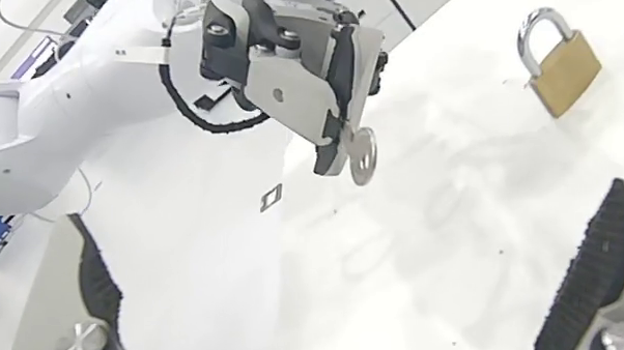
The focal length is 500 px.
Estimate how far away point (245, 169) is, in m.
2.78
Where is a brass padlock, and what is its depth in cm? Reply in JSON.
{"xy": [565, 74], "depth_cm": 31.1}
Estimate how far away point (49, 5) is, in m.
5.38
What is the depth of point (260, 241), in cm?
209.1
